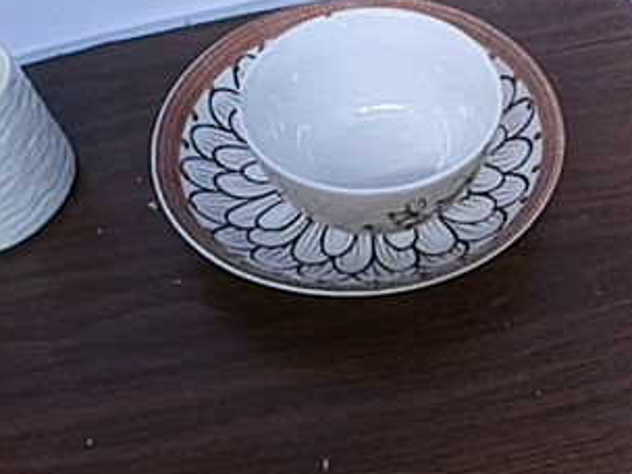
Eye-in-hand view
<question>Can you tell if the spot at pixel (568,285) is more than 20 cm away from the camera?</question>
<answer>yes</answer>
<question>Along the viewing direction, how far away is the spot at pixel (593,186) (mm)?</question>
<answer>about 355 mm</answer>
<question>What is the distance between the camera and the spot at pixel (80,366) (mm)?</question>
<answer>about 321 mm</answer>
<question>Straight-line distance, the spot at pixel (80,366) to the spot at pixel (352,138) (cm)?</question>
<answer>about 17.4 cm</answer>
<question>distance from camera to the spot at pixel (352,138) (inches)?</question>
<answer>about 13.8 in</answer>
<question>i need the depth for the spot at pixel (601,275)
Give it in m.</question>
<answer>about 0.322 m</answer>
